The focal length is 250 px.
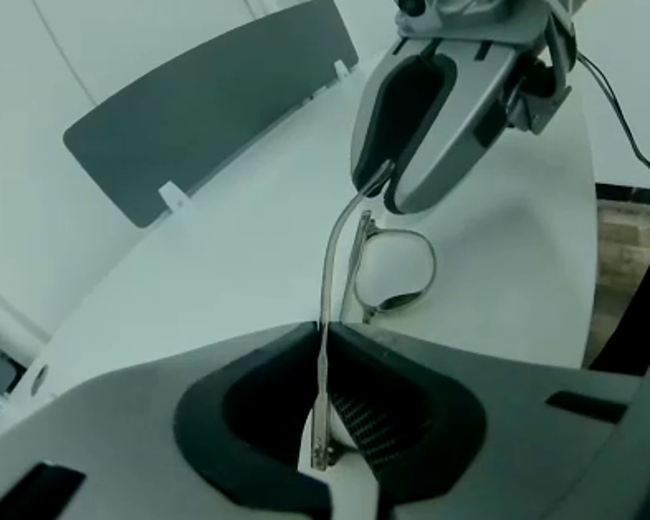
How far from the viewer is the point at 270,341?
9.9 centimetres

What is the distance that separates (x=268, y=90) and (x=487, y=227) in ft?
1.908

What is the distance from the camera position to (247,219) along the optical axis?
30.3cm

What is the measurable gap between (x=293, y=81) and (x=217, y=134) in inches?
10.18

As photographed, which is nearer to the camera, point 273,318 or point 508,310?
point 508,310

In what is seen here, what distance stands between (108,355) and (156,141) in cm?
37.9

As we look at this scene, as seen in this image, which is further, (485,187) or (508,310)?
(485,187)

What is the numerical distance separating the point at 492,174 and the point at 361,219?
0.113 m

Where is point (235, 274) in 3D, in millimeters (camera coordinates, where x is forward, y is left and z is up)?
(241, 87, -16)

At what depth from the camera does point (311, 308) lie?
177mm

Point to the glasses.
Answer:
(364, 270)

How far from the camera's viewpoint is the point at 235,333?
0.192 meters

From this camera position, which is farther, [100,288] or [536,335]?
[100,288]

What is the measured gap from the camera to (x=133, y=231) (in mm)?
514

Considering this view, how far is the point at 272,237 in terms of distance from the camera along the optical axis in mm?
253

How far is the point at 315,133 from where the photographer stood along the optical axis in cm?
40.2

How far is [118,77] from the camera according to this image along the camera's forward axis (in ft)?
1.203

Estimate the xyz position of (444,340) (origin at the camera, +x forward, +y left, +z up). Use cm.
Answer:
(12.4, -6.0, -4.3)
